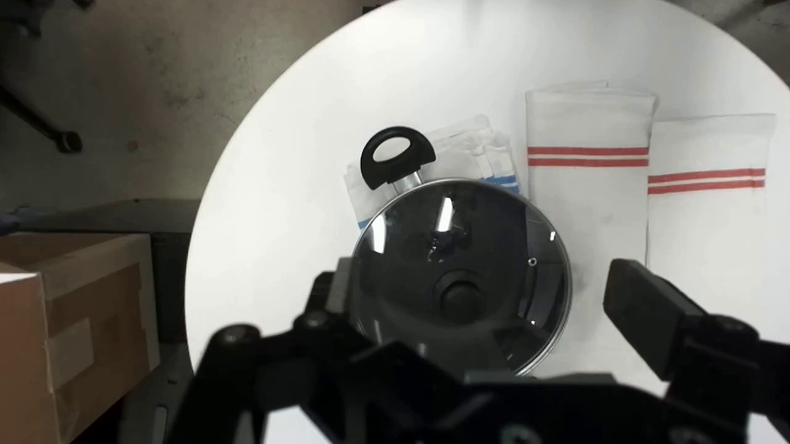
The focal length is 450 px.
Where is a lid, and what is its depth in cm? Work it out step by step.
Position in the image: (459, 293)
Edges: (364, 232), (566, 319)
Apparent span = √((566 - 364)² + (319 - 232)²) = 220 px
Actual span ≈ 24.1 cm
Distance from the camera = focal length · actual span / apparent span = 450 · 24.1 / 220 = 49.3 cm
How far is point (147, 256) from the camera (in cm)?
95.0
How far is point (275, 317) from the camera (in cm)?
65.8
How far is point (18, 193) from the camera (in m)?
1.594
